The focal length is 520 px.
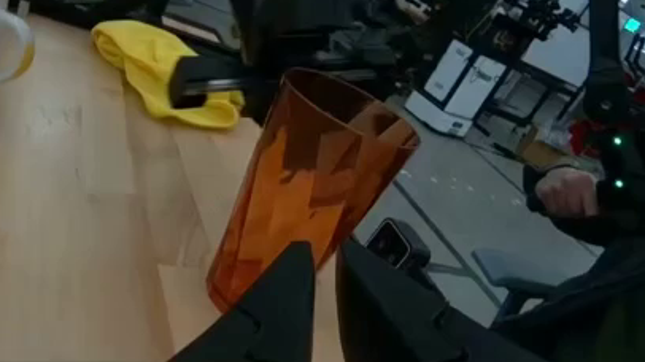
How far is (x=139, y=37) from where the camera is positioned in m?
0.62

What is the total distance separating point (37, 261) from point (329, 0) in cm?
25.9

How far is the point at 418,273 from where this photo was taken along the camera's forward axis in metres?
0.44

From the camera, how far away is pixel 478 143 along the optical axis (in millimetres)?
4443

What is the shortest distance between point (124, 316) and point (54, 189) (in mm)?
124

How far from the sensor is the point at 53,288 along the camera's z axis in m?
0.29

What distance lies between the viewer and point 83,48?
594 millimetres

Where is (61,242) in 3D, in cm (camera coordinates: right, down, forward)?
(-17.2, 4.0, 32.3)

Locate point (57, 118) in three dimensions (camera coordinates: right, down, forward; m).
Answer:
(-0.237, -0.056, 0.441)

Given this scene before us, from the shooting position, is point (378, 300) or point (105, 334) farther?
point (105, 334)

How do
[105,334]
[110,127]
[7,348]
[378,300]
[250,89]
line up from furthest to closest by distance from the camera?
[110,127] > [250,89] > [105,334] > [7,348] > [378,300]

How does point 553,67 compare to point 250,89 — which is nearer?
point 250,89

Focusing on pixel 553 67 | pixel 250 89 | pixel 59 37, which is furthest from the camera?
pixel 553 67

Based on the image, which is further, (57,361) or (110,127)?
(110,127)

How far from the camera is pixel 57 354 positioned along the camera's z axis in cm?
25.8

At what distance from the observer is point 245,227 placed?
31.6cm

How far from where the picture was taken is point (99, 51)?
23.71 inches

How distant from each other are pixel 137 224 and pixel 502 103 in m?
4.72

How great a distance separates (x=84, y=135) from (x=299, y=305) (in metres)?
0.42

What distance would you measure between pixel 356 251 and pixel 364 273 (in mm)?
10

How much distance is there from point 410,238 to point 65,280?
0.27 m

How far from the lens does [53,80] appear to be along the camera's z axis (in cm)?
49.4

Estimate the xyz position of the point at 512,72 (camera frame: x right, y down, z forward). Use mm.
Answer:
(1568, -907, 4411)
